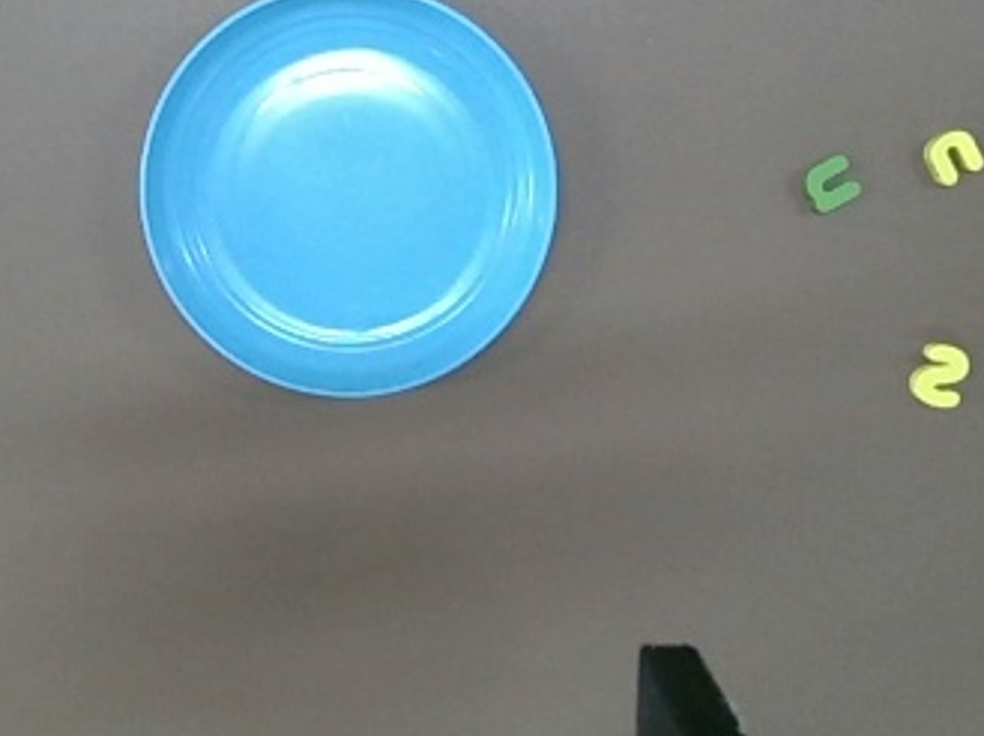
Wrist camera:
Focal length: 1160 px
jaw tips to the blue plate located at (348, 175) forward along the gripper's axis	16.1 inches.
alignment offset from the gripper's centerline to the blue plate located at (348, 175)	0.1 inches left; 2.1 inches up.
